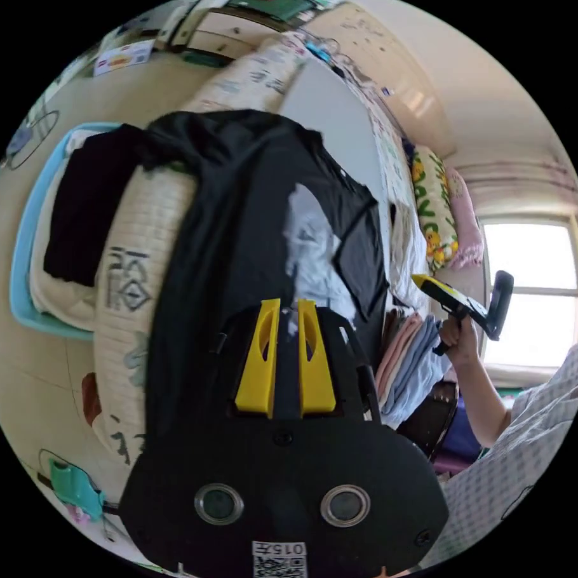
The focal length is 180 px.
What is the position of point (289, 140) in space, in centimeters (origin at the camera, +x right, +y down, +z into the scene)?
(0.1, -29.2, 27.9)

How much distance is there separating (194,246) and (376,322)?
0.463m

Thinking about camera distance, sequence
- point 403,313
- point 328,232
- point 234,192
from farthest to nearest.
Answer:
point 403,313 → point 328,232 → point 234,192

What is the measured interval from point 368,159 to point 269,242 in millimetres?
583

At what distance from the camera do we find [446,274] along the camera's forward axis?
1346mm

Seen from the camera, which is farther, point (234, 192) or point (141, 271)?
point (234, 192)

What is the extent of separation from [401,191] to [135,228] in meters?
1.100

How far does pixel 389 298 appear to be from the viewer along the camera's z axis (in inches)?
21.95

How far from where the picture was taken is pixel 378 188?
53.5 centimetres

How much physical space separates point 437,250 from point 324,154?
4.179 feet

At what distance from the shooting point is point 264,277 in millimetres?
243

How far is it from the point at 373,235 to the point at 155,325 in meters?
0.510

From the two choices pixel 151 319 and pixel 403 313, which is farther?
pixel 403 313

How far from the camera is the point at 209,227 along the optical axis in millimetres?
205

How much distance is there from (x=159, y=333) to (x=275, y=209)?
0.232 metres

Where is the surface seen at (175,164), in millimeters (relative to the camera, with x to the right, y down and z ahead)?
(-151, -170, 176)

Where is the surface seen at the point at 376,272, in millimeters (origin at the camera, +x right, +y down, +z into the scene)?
(237, -45, 446)

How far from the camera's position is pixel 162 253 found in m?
0.173

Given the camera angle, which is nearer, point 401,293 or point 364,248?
point 364,248

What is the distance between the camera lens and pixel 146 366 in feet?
0.504

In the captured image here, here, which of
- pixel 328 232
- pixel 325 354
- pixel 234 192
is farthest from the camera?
pixel 328 232

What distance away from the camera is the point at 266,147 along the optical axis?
0.248m

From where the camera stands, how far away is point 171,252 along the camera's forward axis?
7.03 inches
